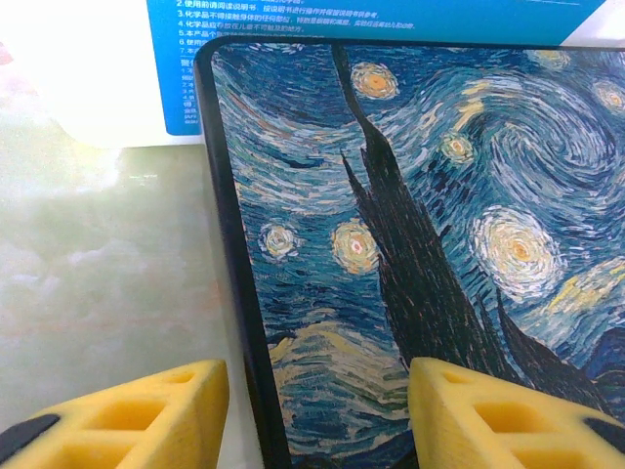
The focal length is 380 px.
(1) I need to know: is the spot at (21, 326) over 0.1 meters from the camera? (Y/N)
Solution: Y
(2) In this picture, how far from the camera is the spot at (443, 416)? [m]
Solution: Its depth is about 0.070 meters.
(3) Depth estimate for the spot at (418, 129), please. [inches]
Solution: About 5.0 inches from the camera.
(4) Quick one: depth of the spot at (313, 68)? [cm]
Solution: About 12.8 centimeters.
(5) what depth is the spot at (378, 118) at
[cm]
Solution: About 12.6 centimeters.
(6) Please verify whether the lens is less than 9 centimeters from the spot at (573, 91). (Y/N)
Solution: N
